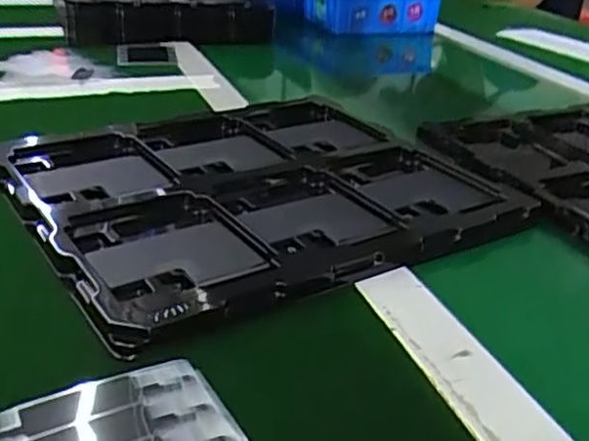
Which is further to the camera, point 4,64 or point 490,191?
point 4,64

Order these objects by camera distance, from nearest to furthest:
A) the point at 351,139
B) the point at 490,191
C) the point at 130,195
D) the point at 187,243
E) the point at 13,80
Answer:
the point at 187,243
the point at 130,195
the point at 490,191
the point at 351,139
the point at 13,80

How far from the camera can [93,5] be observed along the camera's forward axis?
0.897 metres

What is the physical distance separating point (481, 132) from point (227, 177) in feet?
1.004

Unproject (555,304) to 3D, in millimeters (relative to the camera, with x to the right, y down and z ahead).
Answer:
(199, 64, 510)

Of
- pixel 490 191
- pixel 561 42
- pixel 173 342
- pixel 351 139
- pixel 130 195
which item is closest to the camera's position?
pixel 173 342

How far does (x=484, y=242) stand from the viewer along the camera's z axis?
47.9 cm

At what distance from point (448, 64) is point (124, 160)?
1607mm

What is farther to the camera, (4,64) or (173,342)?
(4,64)

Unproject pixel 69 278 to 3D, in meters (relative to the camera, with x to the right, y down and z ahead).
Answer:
(-0.130, 0.034, 0.395)

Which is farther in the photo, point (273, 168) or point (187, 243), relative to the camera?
point (273, 168)

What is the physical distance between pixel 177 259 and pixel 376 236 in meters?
0.133

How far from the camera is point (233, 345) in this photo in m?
0.363

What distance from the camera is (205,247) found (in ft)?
1.401

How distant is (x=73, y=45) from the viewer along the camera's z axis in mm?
819

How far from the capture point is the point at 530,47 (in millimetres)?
1177

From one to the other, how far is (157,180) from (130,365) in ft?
0.710

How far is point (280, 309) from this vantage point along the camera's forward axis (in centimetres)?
38.1

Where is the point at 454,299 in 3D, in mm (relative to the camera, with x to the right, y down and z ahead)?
(116, 57, 487)

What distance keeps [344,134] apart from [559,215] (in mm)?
217

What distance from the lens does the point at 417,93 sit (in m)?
1.795

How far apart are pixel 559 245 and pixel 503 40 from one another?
76.8cm

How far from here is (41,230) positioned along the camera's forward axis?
42.9 centimetres
